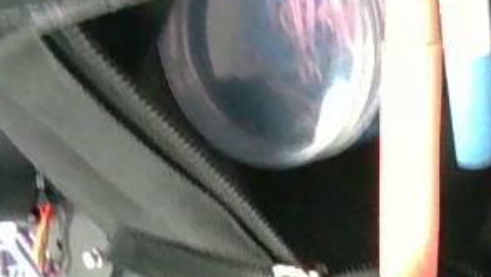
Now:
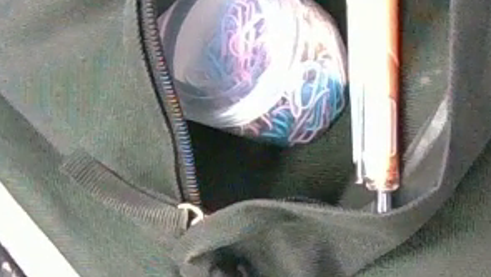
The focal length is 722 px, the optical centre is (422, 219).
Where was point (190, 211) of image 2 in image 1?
out of view
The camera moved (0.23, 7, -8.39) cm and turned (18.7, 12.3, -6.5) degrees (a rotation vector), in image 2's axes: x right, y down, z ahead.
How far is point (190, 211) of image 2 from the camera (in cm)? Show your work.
In image 1: out of view, so can't triangulate
Estimated depth ~ 24.9 cm
